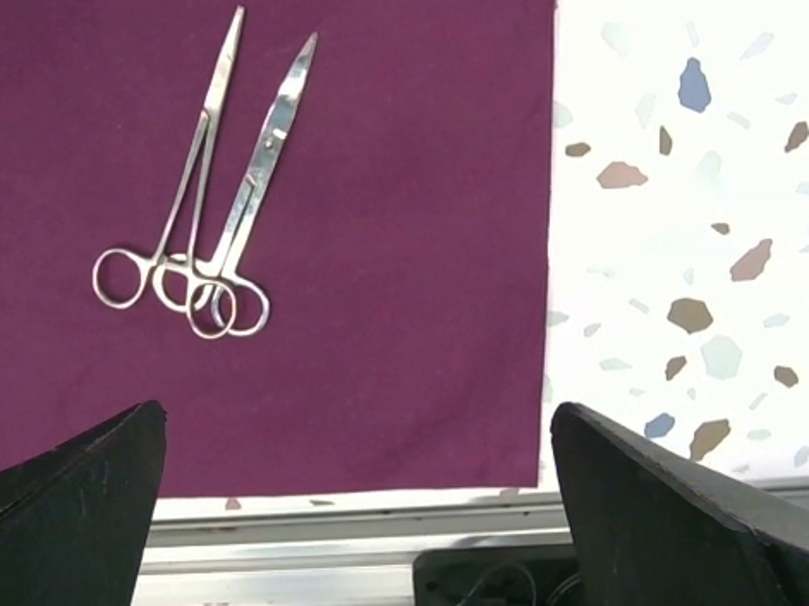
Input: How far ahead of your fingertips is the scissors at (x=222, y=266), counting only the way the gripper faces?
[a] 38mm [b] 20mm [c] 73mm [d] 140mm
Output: d
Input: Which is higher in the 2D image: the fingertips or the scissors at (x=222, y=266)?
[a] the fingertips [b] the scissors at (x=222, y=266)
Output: b
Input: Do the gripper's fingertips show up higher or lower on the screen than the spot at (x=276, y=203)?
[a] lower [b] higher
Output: a
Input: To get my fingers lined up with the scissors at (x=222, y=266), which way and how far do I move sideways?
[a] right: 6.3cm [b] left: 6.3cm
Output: b
